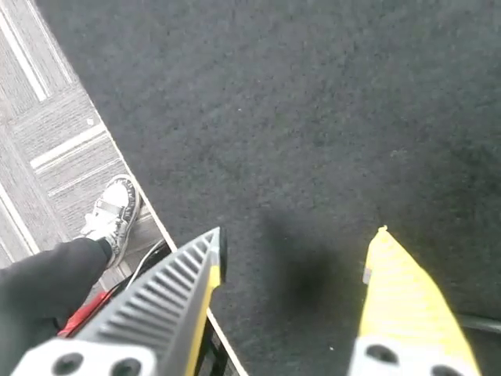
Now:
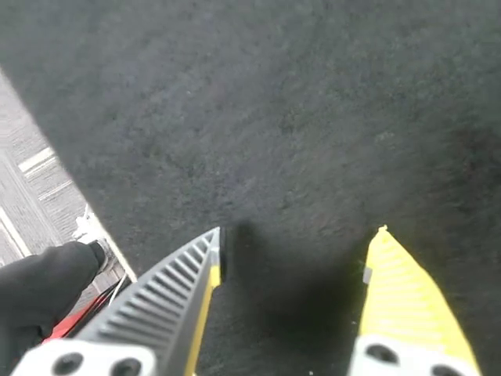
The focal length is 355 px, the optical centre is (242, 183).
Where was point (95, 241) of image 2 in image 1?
[103, 238]
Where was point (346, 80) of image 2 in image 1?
[369, 107]
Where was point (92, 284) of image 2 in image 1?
[99, 281]
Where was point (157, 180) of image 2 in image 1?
[208, 181]
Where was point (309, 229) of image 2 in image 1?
[333, 226]
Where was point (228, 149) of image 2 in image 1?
[269, 158]
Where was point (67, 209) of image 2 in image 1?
[76, 205]
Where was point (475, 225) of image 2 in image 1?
[469, 228]
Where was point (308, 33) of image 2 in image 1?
[340, 68]
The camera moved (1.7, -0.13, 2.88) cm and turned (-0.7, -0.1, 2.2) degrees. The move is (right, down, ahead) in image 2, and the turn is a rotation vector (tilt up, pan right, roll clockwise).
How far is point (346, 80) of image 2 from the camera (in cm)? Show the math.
Match in image 1: (369, 107)
Lens distortion: small
With the camera's turn undone = (369, 107) rotated by (0.7, 0.1, -2.2) degrees = (367, 98)
Parallax in x = 367 - 346 = 21 px
Pixels from centre = 367 - 242 = 125 px
Depth = (focal length * move right - pixels from centre * move ahead) / parallax = (355 * 1.7 - 125 * 2.88) / 21 = (603.5 - 360) / 21 = 243.5 / 21 = 11.6 cm
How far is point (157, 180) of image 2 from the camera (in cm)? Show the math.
Match in image 1: (208, 181)
Lens distortion: small
With the camera's turn undone = (208, 181) rotated by (0.7, 0.1, -2.2) degrees = (208, 178)
Parallax in x = 208 - 157 = 51 px
Pixels from centre = 208 - 242 = -34 px
Depth = (focal length * move right - pixels from centre * move ahead) / parallax = (355 * 1.7 - (-34) * 2.88) / 51 = (603.5 - (-97.92)) / 51 = 701.42 / 51 = 13.8 cm
